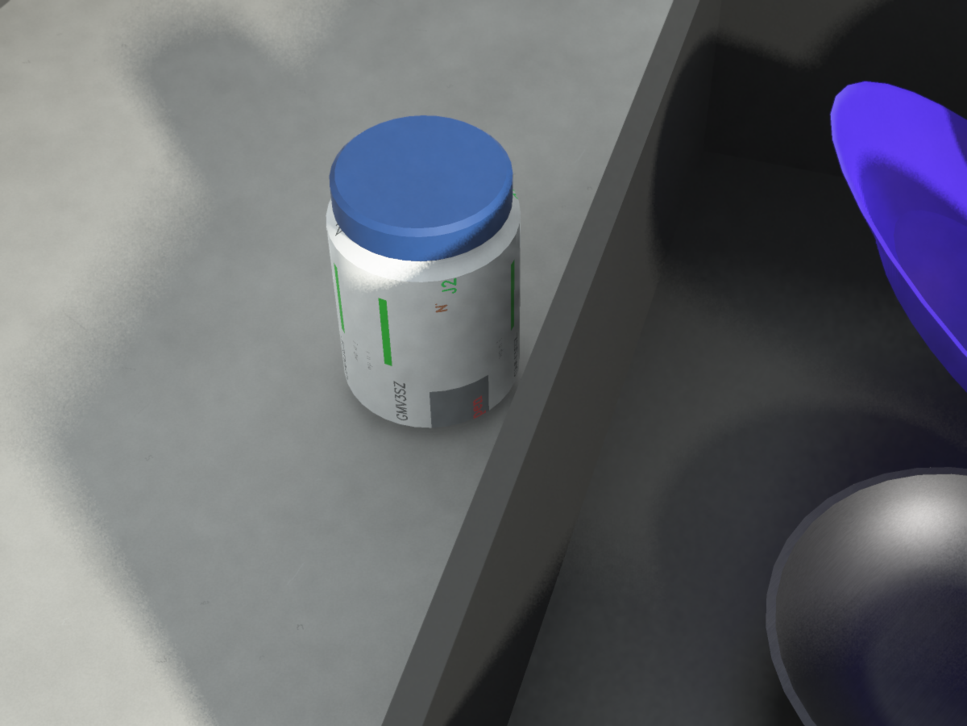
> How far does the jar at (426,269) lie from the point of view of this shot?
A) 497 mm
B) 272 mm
A) 497 mm
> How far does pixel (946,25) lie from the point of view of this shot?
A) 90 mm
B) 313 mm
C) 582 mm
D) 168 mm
C) 582 mm
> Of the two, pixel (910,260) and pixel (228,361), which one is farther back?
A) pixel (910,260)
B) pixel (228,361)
B) pixel (228,361)
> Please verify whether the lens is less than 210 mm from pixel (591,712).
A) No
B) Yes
A) No
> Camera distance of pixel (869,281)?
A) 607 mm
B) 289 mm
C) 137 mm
A) 607 mm
